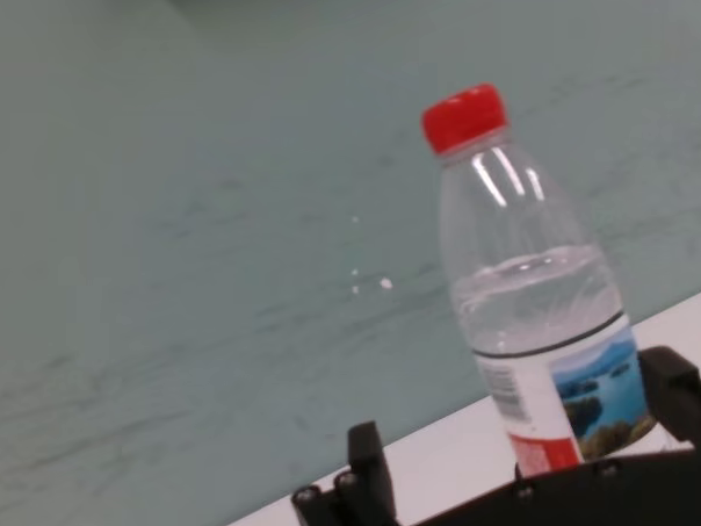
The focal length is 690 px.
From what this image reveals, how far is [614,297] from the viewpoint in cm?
26.9

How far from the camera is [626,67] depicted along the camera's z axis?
632mm

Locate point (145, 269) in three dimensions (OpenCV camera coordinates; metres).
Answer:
(-0.149, 0.005, 0.510)

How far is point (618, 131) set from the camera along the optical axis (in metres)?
0.631

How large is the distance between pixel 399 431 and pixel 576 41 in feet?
1.210

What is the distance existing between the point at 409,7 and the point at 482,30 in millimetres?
67

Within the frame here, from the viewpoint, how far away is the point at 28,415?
1.599 ft

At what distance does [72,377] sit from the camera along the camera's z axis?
0.496 meters

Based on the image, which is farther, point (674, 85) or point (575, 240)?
point (674, 85)

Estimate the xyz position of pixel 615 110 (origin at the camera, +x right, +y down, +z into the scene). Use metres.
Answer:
(0.236, -0.135, 0.629)

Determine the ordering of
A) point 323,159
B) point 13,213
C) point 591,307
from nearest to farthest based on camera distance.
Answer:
point 591,307 < point 13,213 < point 323,159

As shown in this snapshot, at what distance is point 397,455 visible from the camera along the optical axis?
1.769ft

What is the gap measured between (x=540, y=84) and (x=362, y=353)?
10.93 inches

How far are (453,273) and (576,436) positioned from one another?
78 millimetres

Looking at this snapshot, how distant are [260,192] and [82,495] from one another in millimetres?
254

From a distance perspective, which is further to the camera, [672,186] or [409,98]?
[672,186]

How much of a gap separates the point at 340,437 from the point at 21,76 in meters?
0.350

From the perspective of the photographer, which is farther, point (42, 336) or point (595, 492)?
point (42, 336)

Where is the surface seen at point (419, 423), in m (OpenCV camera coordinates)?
(0.057, 0.133, 0.575)

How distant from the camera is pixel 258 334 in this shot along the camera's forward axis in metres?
0.535

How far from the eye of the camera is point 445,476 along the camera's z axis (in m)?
0.476

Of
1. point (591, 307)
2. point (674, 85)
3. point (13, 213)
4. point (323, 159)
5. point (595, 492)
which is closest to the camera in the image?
point (595, 492)

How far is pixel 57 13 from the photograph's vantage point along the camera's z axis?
49.1 centimetres
